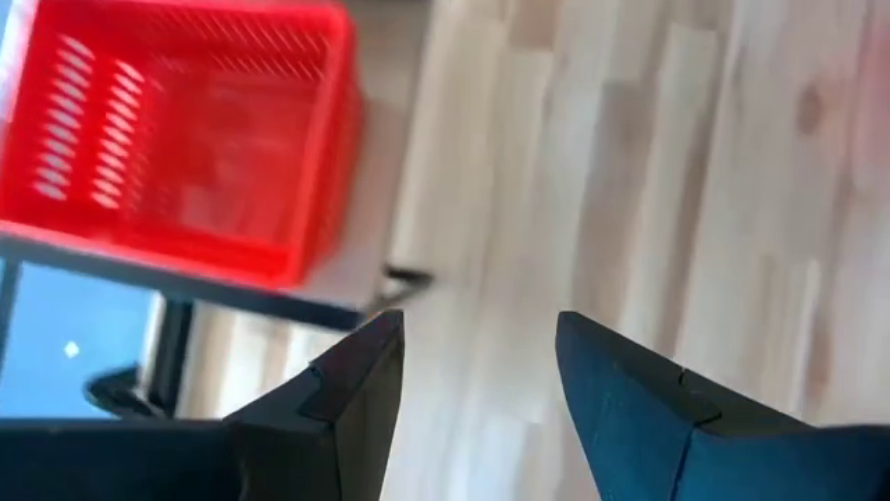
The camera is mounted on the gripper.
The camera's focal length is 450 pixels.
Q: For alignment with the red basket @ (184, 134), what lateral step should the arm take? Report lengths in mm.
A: 158 to the left
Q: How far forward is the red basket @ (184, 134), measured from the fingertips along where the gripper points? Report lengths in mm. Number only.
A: 160
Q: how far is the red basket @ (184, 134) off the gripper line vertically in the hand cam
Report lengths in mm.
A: 33 up
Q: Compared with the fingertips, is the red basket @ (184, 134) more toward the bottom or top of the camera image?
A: top
